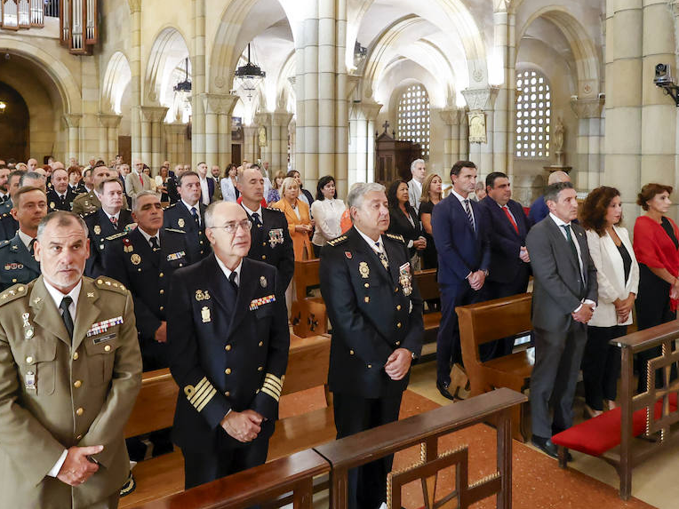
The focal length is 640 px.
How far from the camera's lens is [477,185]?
6.19 metres

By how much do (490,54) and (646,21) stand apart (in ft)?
21.3

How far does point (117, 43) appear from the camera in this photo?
1887 centimetres

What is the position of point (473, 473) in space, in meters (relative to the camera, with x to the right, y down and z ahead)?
(0.72, 1.19, 3.59)

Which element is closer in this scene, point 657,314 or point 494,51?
point 657,314

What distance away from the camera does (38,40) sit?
61.7 feet

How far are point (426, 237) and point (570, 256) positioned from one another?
287 centimetres

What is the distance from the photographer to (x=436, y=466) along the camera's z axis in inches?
89.9

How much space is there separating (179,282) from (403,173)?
17.9 m

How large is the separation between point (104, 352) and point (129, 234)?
1755mm

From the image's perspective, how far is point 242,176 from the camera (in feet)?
14.4

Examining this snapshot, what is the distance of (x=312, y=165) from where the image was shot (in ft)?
33.0

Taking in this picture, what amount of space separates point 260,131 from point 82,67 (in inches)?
241

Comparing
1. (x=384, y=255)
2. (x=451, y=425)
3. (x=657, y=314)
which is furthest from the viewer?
(x=657, y=314)

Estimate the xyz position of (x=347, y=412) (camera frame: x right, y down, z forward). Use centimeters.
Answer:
(3, 71, 292)

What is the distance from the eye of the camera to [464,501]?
2.38 meters

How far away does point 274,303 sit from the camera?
2558mm

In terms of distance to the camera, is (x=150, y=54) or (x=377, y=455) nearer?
(x=377, y=455)

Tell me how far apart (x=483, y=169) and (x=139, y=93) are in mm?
8825

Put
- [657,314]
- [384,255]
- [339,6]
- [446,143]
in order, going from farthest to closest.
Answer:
[446,143]
[339,6]
[657,314]
[384,255]

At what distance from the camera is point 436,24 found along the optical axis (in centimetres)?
1317

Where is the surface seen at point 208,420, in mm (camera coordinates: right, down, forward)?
(-479, 600, 2319)

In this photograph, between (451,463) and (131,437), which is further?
(131,437)
